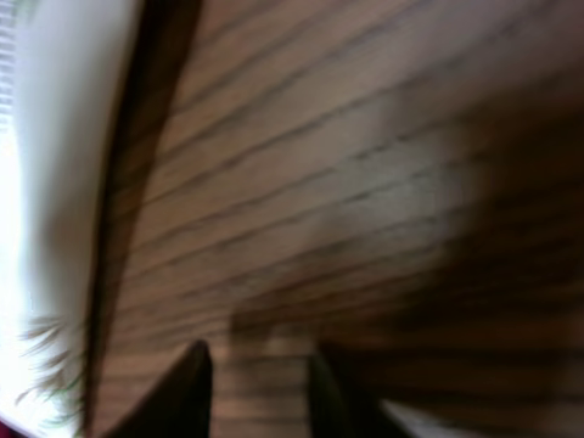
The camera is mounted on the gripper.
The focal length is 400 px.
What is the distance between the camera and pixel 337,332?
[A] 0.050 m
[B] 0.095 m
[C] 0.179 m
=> B
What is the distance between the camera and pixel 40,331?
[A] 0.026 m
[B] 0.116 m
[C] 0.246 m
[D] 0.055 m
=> B
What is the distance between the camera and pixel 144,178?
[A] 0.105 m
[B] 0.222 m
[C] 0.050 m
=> A
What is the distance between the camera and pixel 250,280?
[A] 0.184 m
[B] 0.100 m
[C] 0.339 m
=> B
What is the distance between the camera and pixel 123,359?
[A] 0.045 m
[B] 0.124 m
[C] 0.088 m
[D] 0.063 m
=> B
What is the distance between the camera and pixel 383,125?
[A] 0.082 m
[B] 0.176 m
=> A
